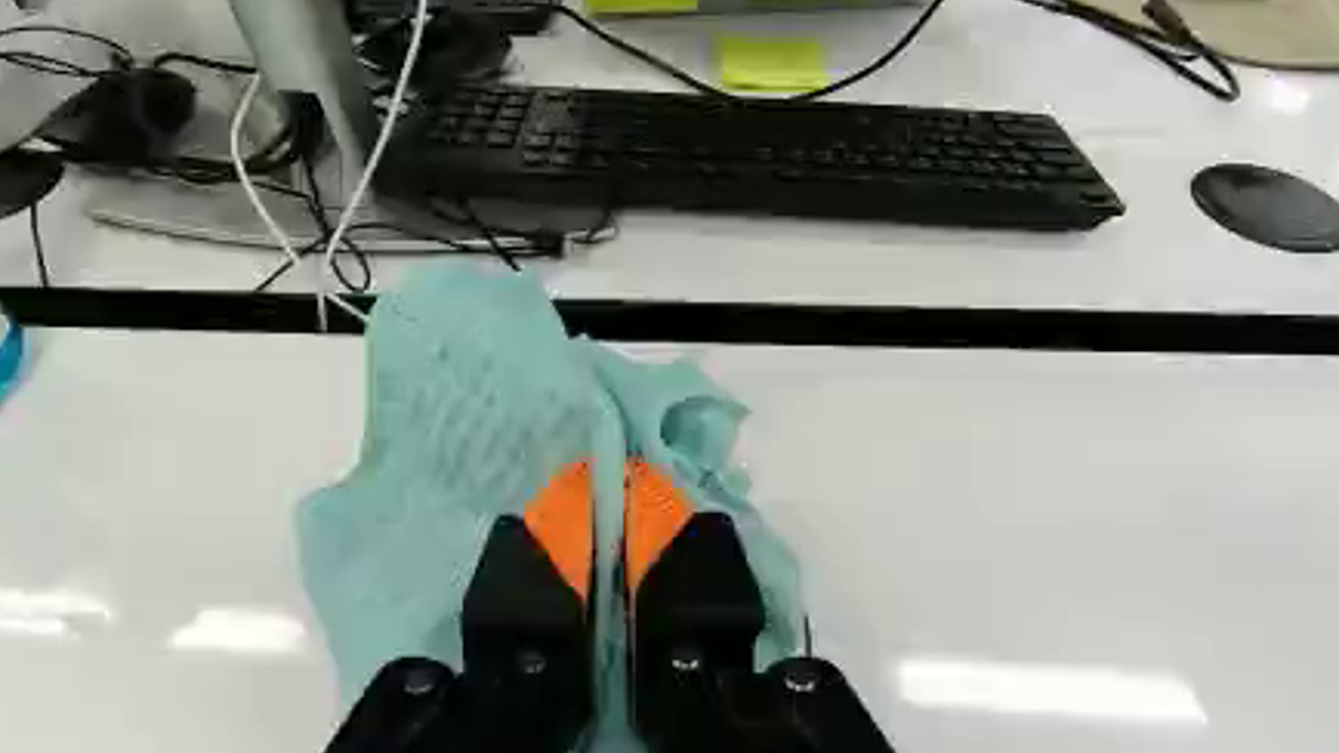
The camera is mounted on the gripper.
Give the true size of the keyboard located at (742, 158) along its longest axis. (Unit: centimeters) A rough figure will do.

About 43 centimeters, I think.

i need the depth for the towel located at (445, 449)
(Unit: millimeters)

Somewhere near 190 millimeters.

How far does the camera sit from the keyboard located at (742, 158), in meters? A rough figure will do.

Approximately 0.45 meters.

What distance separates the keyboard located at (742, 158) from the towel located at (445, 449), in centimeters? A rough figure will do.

32 centimeters or so.

